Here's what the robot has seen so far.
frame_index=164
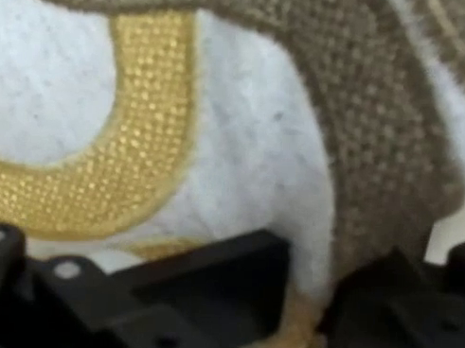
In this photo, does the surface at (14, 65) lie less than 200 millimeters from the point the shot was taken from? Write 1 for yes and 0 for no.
1
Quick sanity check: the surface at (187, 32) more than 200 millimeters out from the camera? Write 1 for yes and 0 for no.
0
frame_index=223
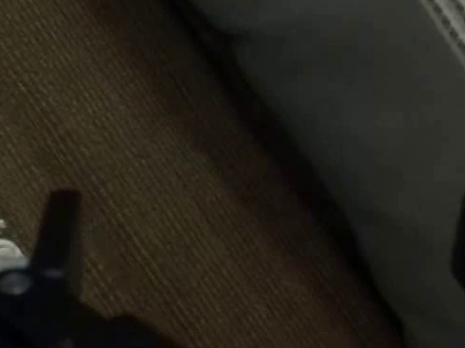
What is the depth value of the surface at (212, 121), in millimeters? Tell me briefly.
Approximately 362 millimeters.
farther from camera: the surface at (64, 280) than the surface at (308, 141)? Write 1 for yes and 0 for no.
0
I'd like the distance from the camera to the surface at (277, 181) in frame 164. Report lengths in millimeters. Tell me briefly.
Somewhere near 127 millimeters.
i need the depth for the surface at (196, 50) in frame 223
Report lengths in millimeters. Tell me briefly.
Maybe 366 millimeters.
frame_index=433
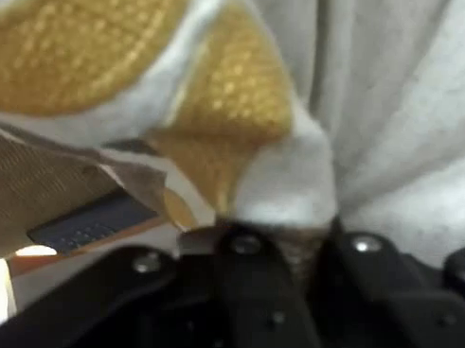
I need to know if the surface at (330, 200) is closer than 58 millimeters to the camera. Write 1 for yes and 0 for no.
0
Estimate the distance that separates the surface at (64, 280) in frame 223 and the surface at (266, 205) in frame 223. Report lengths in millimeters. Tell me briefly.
About 250 millimeters apart.
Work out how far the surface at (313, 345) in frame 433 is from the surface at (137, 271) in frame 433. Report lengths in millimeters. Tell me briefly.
Best guess: 34 millimeters.
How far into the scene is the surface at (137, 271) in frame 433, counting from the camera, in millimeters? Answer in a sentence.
I'd say 116 millimeters.
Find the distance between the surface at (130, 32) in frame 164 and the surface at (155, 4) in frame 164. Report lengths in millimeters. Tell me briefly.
approx 7 millimeters
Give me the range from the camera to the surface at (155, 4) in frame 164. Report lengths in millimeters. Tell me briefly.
Depth: 119 millimeters.
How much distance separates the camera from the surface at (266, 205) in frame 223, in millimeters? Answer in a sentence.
I'd say 366 millimeters.
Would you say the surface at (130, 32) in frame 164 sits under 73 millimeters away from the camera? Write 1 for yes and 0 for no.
0
